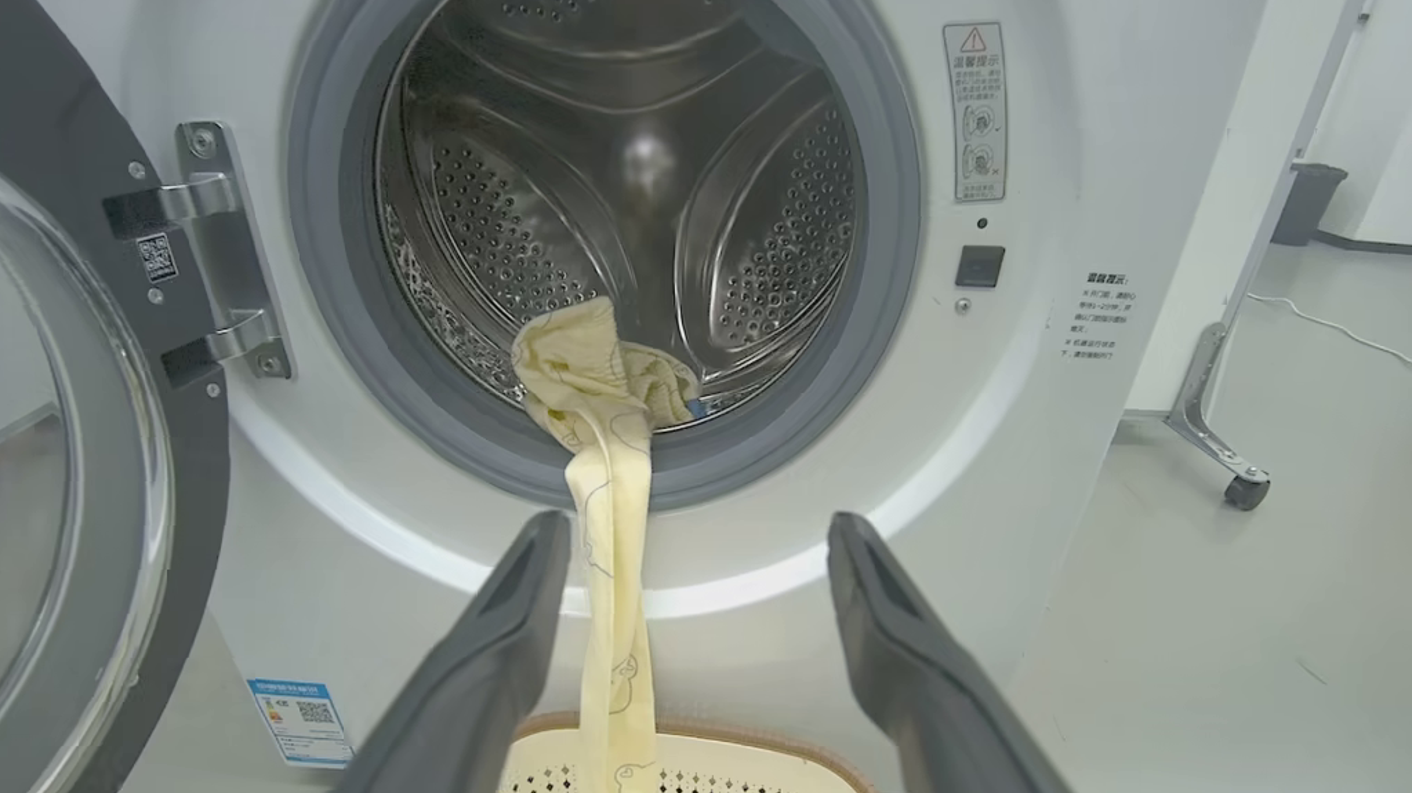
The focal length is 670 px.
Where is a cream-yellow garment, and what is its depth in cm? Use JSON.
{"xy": [608, 388], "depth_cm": 49.3}
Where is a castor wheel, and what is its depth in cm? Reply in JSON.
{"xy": [1245, 494], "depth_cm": 98.0}
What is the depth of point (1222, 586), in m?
0.834
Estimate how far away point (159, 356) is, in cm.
30.9
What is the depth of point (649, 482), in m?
0.423
